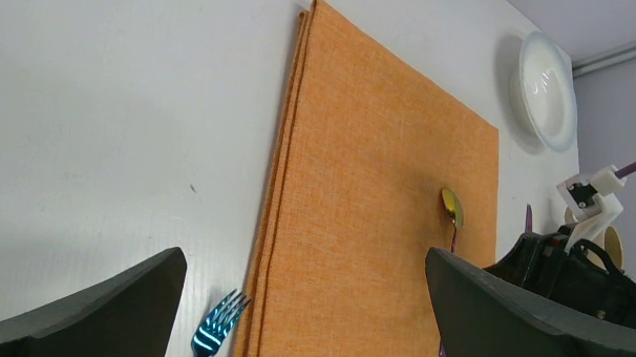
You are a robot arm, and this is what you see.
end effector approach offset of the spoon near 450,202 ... 25 centimeters
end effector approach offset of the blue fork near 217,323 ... 5 centimeters
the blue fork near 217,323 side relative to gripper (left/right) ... Left
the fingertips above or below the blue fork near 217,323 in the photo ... Above
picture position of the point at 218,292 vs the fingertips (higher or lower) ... Lower
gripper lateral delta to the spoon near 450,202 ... 18 centimeters right
